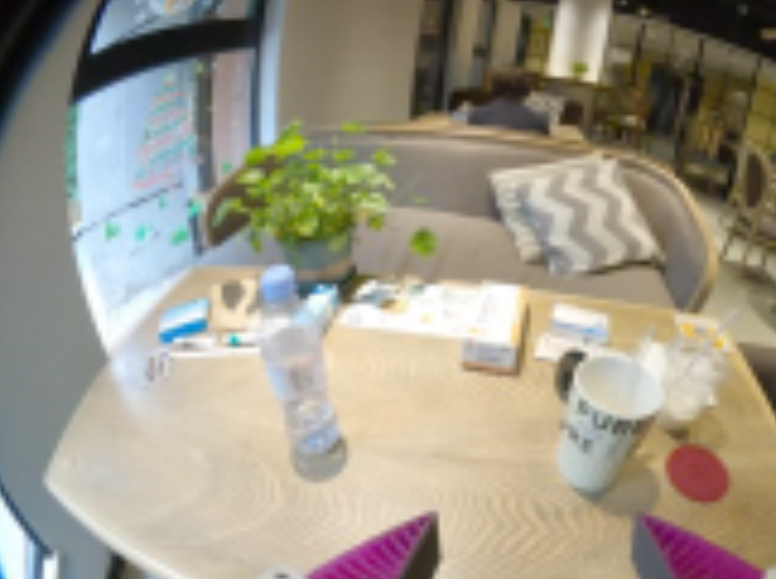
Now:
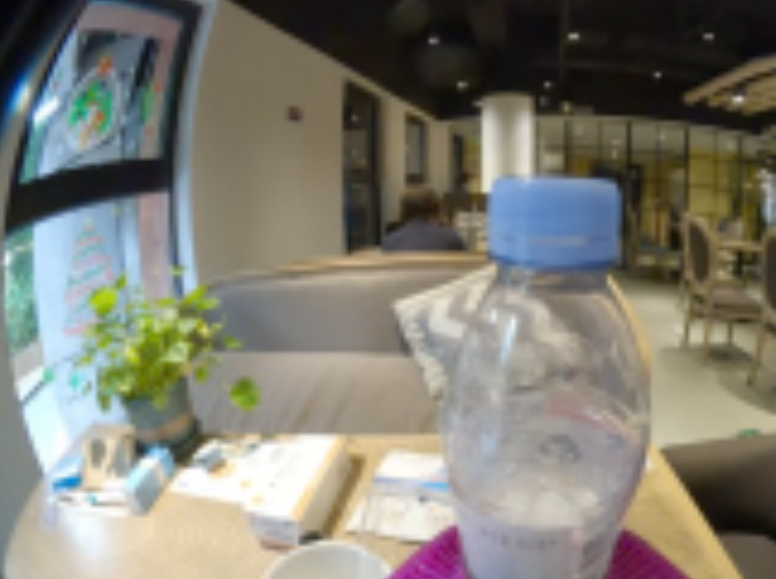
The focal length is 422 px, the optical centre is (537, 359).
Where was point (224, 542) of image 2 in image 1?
[424, 366]
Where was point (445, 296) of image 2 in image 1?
[546, 176]
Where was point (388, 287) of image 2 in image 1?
[486, 158]
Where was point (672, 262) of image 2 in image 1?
[719, 177]
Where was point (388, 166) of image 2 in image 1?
[459, 37]
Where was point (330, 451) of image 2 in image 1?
[519, 297]
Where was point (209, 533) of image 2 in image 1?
[405, 359]
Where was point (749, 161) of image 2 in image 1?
out of view
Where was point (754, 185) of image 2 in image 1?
out of view
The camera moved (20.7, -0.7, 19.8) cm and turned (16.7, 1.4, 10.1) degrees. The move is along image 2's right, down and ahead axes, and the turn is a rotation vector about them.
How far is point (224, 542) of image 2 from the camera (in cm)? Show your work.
In image 1: (424, 366)
Lens distortion: too large to triangulate
Estimated depth ≈ 34.4 cm
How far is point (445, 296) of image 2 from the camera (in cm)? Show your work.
In image 1: (546, 176)
Lens distortion: too large to triangulate
Estimated depth ≈ 131.1 cm
